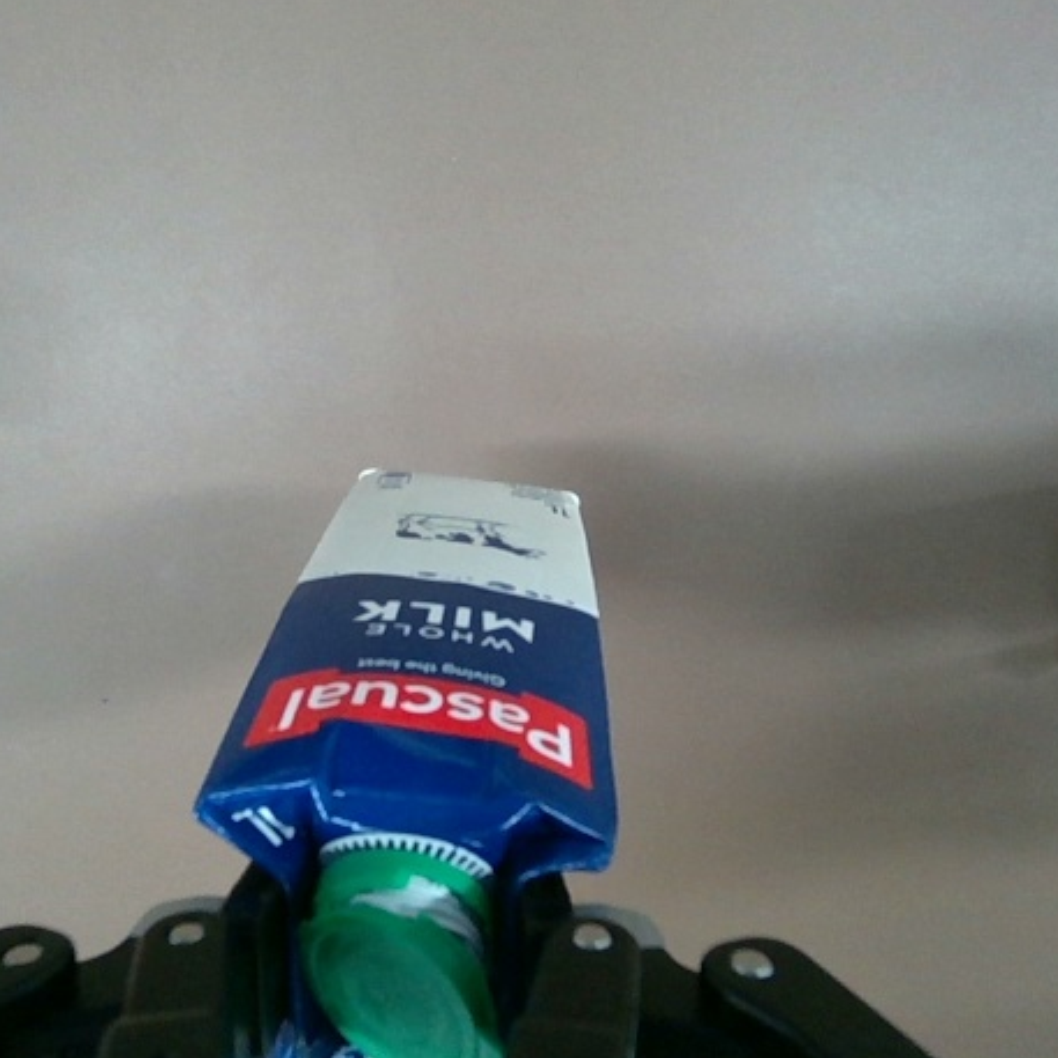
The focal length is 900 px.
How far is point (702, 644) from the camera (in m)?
0.498
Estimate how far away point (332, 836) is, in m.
0.132
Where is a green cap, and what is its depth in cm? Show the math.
Location: (397, 980)
Edge pixels: (312, 987), (483, 969)
Apparent span = √((483 - 312)² + (987 - 969)²) = 172 px
Actual span ≈ 2.6 cm
Depth = focal length · actual span / apparent span = 900 · 2.6 / 172 = 13.6 cm
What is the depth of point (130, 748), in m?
0.508
